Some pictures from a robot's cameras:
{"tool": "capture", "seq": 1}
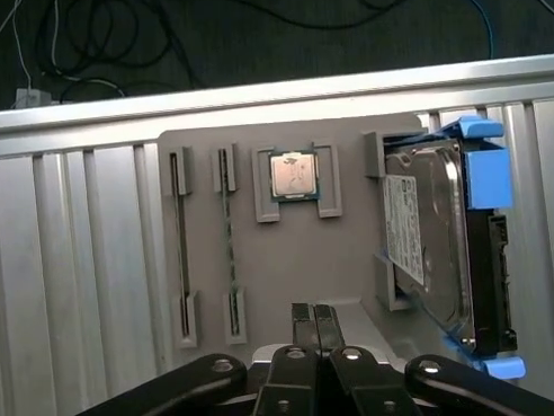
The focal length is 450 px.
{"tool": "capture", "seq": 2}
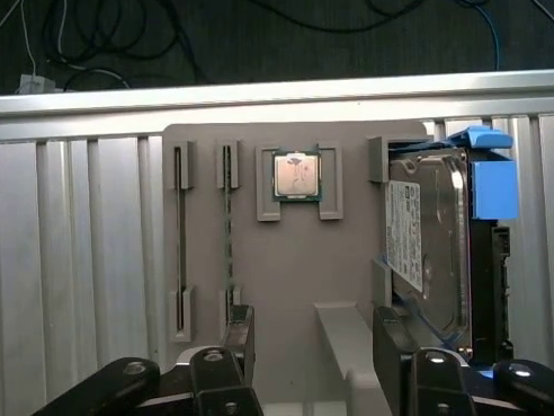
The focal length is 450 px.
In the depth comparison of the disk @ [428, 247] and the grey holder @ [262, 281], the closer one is the disk.
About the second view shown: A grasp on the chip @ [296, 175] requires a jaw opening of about 0.036 m.
